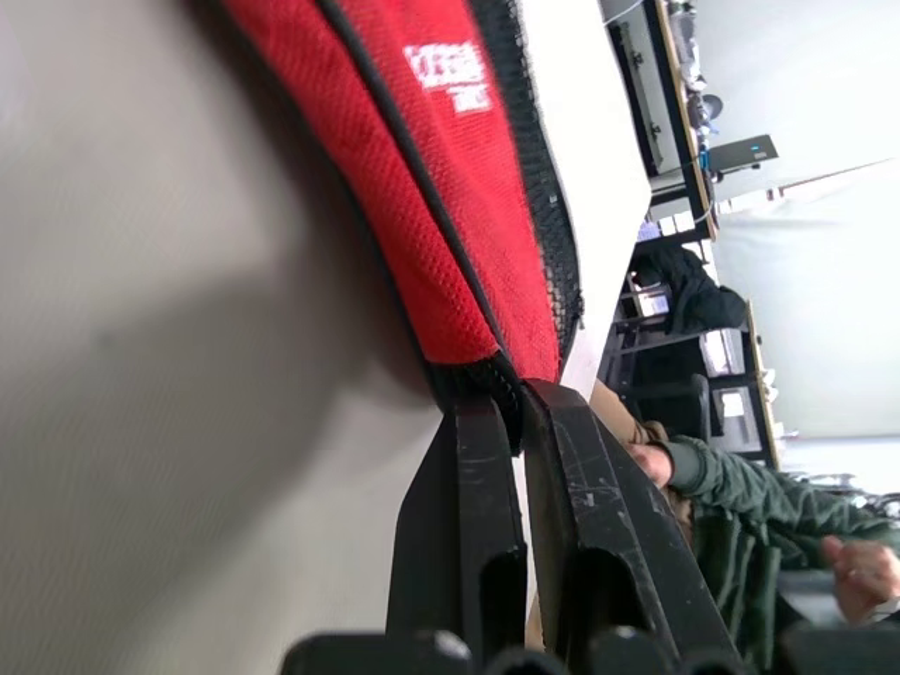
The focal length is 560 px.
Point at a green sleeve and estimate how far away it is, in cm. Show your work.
Pixel: (710, 477)
Edge pixels: (770, 523), (787, 478)
Span in the image = sqrt((787 - 770)^2 + (523 - 478)^2) = 48 px
Actual span: about 8.2 cm
Depth = focal length * actual span / span in the image = 560 * 8.2 / 48 = 95.7 cm
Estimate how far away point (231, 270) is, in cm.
9.0
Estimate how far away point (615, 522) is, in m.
0.061
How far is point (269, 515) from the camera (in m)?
0.092
